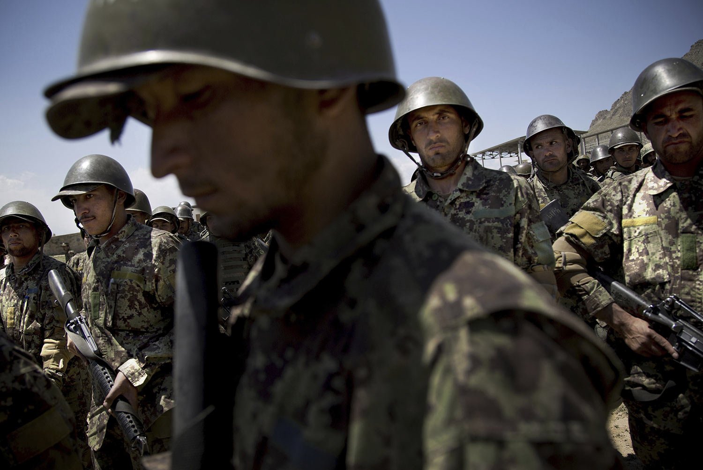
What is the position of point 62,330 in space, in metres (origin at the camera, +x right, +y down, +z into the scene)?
(-3.40, 1.12, 5.35)

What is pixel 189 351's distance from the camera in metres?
1.17

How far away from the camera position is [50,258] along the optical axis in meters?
5.79

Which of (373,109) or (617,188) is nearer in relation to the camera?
(373,109)

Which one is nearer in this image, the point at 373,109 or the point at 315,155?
the point at 315,155

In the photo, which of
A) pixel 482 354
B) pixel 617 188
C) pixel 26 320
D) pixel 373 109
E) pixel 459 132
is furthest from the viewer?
pixel 26 320

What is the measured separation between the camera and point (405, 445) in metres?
0.76

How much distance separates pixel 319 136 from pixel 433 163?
2855mm

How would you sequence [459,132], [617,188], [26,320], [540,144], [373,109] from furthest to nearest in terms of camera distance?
[540,144] > [26,320] > [459,132] > [617,188] > [373,109]

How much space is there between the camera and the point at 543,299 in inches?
30.4

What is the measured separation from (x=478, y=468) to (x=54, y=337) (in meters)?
5.97

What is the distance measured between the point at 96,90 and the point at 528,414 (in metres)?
0.97

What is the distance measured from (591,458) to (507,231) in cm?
284

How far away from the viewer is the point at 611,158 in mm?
12500

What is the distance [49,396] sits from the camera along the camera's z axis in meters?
1.76

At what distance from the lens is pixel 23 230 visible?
570 centimetres

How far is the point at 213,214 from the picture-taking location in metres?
1.00

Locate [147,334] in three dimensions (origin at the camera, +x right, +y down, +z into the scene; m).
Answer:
(-1.75, 0.86, 3.91)

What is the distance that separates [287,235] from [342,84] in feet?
1.27

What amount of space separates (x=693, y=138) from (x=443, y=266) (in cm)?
292

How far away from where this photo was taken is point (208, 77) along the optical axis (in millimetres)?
932

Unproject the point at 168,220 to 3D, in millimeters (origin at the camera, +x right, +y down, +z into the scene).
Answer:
(-4597, -359, 11445)

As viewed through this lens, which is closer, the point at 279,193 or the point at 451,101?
the point at 279,193
